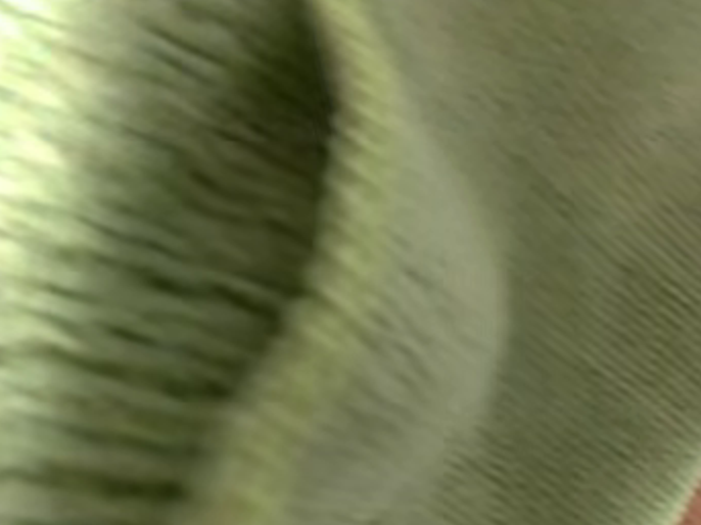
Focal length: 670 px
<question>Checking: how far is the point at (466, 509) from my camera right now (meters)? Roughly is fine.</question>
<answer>It's 0.11 m away.</answer>
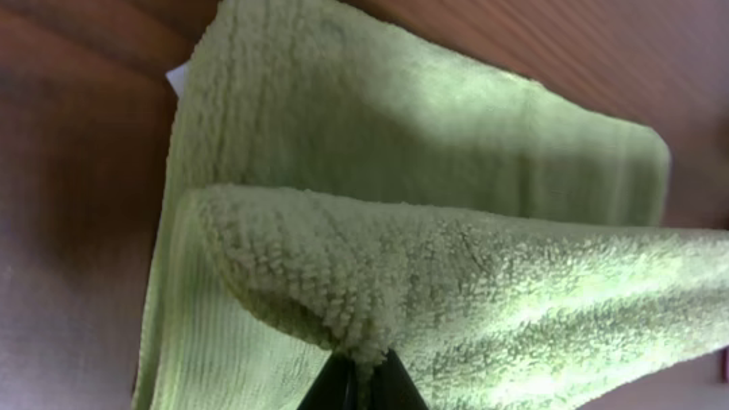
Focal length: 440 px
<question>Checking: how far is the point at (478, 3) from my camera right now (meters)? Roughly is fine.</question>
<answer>It's 0.18 m away.</answer>
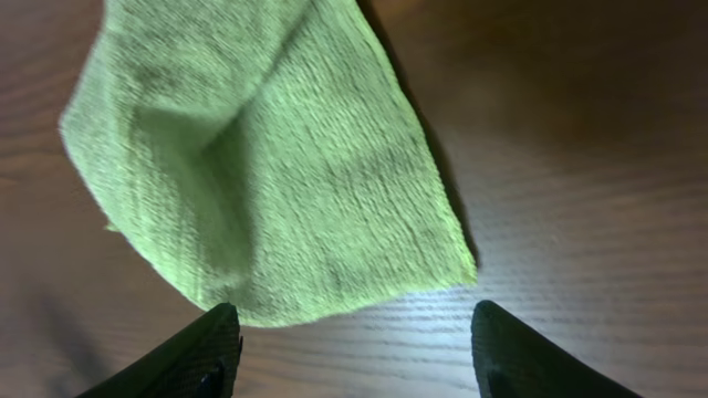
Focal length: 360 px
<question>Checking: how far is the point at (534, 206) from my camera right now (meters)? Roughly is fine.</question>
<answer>It's 0.14 m away.</answer>
